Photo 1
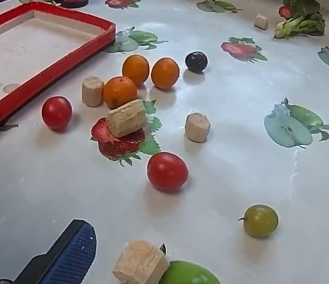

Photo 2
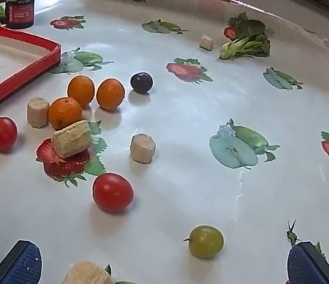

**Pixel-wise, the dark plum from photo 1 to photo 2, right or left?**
left

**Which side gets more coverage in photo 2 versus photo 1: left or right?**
right

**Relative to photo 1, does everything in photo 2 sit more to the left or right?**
left

